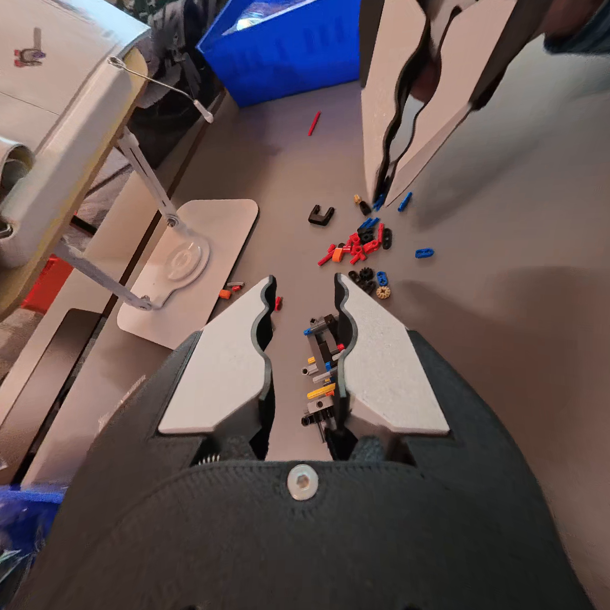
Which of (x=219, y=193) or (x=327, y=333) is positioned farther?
(x=219, y=193)

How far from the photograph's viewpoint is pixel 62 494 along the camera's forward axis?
0.162 meters

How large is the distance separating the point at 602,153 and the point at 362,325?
299mm

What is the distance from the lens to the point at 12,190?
0.168 metres

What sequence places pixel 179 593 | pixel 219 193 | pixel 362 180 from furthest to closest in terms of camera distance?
pixel 219 193
pixel 362 180
pixel 179 593

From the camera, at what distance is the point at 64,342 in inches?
15.71

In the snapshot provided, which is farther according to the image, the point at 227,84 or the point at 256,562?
the point at 227,84

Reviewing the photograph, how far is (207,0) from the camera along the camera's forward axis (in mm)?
477

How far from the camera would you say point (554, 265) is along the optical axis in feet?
0.658

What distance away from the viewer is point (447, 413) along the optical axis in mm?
66

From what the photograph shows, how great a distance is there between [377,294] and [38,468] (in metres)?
0.451

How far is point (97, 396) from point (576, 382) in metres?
0.474

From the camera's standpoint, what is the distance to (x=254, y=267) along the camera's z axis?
316 millimetres

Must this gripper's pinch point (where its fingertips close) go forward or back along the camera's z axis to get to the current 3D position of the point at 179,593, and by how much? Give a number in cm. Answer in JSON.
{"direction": "back", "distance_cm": 11.4}

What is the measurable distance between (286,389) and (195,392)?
17.8 centimetres

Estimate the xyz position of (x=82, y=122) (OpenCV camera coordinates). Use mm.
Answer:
(-173, -142, 199)

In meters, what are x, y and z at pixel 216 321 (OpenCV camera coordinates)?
(-0.034, 0.006, 0.098)

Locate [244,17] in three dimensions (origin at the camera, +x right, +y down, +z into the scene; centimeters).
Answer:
(-10.6, -50.5, 44.9)

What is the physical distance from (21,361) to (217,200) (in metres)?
0.420

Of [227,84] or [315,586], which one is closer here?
[315,586]

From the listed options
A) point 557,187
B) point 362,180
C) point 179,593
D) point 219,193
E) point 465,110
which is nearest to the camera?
point 179,593

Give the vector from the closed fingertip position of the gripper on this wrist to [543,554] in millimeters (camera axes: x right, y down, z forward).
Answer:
(41, 58, -108)

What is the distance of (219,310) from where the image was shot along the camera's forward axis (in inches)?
12.16

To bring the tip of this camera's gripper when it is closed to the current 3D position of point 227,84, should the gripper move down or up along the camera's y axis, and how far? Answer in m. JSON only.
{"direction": "up", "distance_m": 0.378}

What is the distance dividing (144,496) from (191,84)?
69.5 centimetres

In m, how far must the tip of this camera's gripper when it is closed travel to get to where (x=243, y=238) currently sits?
0.218

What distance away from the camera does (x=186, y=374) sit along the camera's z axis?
76 mm
